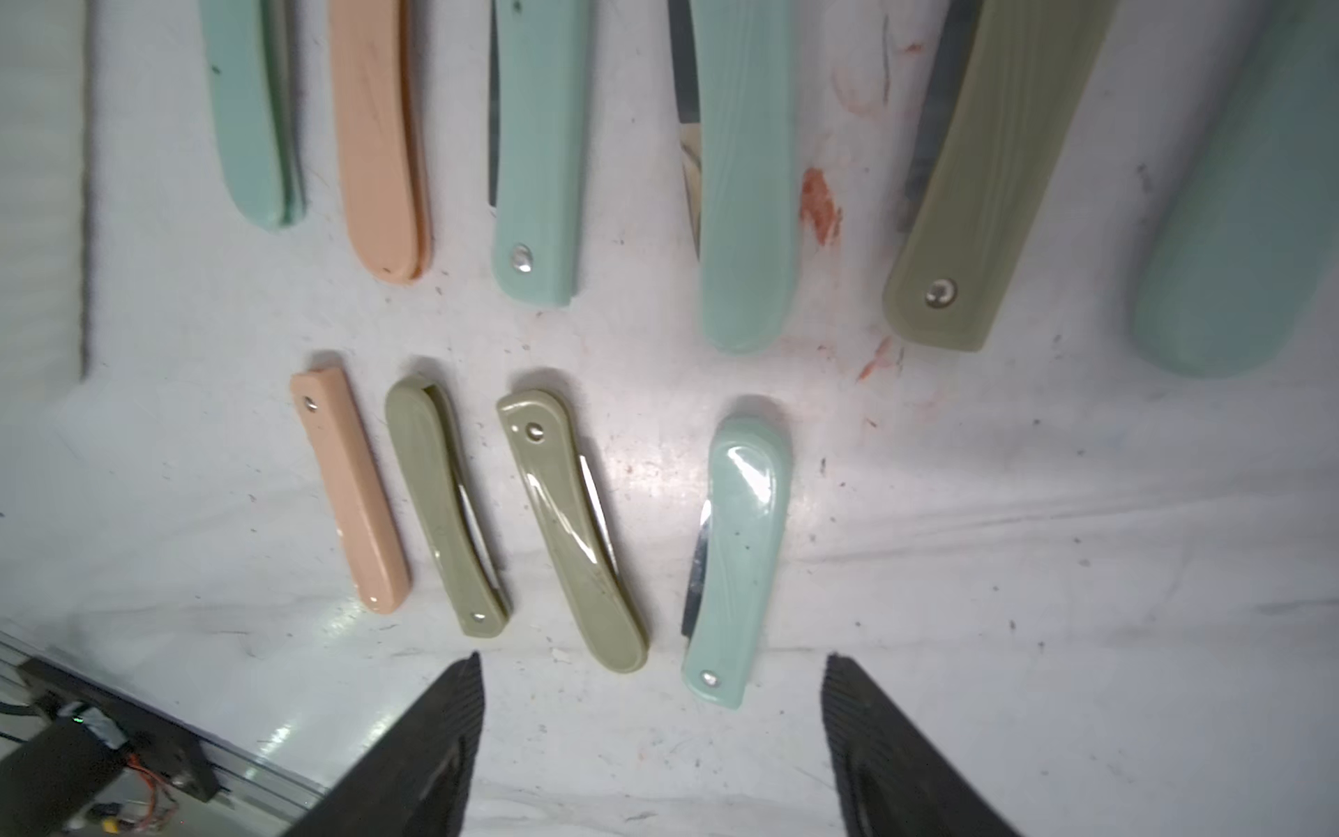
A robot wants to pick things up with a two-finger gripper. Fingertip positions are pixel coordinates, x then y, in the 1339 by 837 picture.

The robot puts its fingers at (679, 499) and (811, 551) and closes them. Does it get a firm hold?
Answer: Yes

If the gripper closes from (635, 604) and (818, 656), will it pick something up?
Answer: No

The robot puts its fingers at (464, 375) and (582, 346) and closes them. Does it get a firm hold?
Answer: No

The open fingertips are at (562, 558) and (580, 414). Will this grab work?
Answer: No

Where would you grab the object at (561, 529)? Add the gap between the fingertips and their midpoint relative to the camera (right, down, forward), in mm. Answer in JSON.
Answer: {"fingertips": [[531, 538], [642, 526]], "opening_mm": 43, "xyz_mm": [-22, 35, 157]}

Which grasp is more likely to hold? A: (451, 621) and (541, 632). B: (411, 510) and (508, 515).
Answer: B

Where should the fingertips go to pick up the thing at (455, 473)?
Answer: [[423, 544], [492, 459]]

